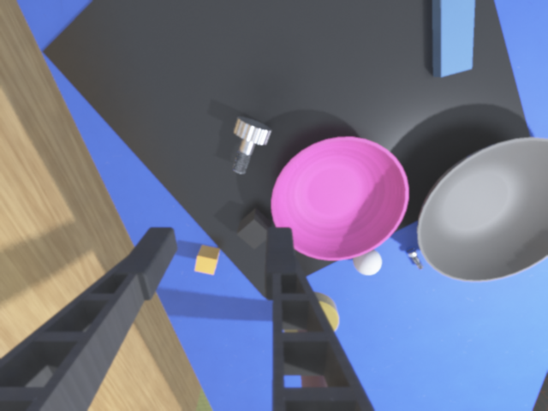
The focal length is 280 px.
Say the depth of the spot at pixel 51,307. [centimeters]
49.9 cm
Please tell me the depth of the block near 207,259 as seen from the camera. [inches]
14.4 in
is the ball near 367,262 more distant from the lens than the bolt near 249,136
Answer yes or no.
Yes
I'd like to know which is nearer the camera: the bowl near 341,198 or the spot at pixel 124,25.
The spot at pixel 124,25
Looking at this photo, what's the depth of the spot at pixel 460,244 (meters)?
0.370 m
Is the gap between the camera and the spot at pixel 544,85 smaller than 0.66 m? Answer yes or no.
Yes
